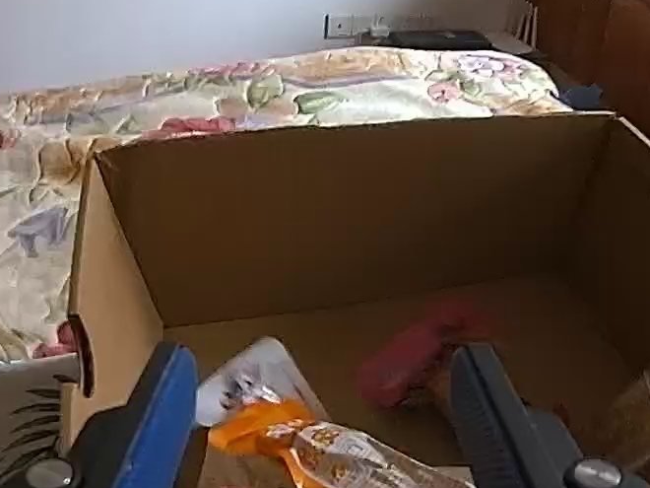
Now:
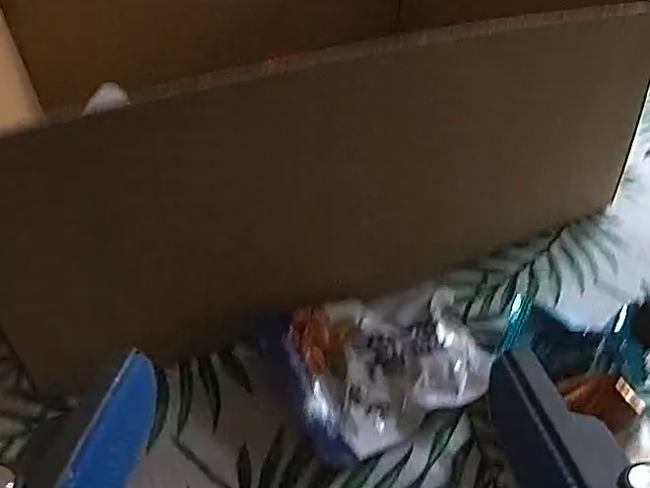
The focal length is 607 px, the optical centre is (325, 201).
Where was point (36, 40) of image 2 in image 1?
[155, 245]
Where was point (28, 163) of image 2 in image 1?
out of view
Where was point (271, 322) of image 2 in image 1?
out of view
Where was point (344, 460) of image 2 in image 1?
out of view
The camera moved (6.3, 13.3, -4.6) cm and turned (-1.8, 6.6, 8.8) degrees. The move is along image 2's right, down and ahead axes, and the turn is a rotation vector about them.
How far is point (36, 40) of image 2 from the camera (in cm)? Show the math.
Same point in image 1: (155, 245)
Lens distortion: too large to triangulate
Estimated depth ≈ 35.0 cm
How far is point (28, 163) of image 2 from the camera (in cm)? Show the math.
Same point in image 1: out of view, so can't triangulate
Estimated depth ≈ 15.5 cm
